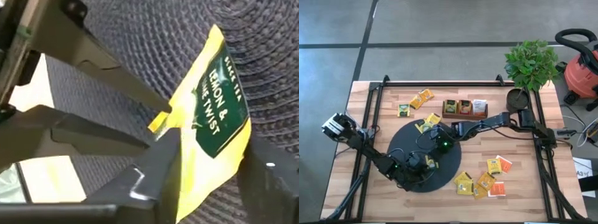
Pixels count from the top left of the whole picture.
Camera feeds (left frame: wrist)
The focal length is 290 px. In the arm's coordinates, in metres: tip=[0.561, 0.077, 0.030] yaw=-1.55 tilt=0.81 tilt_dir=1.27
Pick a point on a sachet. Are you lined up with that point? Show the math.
Sachet: pixel (213, 113)
Spot straight below the gripper: (212, 142)
Gap right in the picture: about 0.001 m
Gap up in the picture: about 0.012 m
Picture right, in the arm's axes = (cos(yaw), sin(yaw)) = (cos(-1.55), sin(-1.55)) = (0.021, -1.000)
Picture up, in the arm's axes = (-sin(yaw), cos(yaw)) = (1.000, 0.021)
Move = gap right * picture right + gap up * picture up = 0.001 * (0.021, -1.000) + 0.012 * (1.000, 0.021) = (0.012, -0.001) m
Goal = tip + move = (0.561, 0.077) + (0.012, -0.001) = (0.573, 0.076) m
Length of the move = sqrt(0.012^2 + (-0.001)^2) = 0.012 m
Lined up (within 0.02 m)? 0.012 < 0.02, so yes
